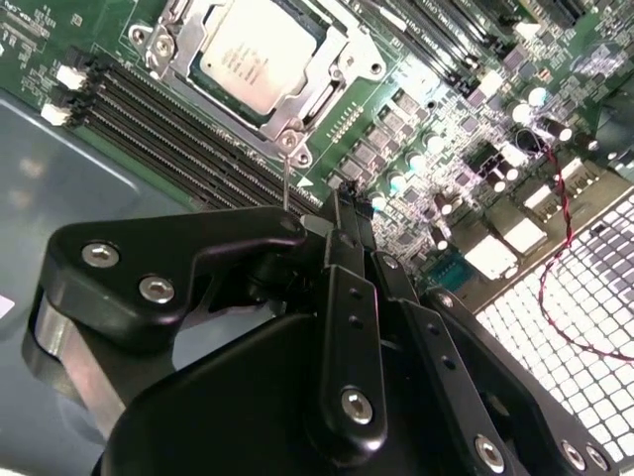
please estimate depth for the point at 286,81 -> 17.8 centimetres
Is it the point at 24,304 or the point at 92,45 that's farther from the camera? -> the point at 24,304
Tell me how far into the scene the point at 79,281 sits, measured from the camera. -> 6.5 centimetres
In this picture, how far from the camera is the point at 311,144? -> 20.0 centimetres
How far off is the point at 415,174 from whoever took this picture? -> 20.7 centimetres
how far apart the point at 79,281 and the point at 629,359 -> 16.4 centimetres
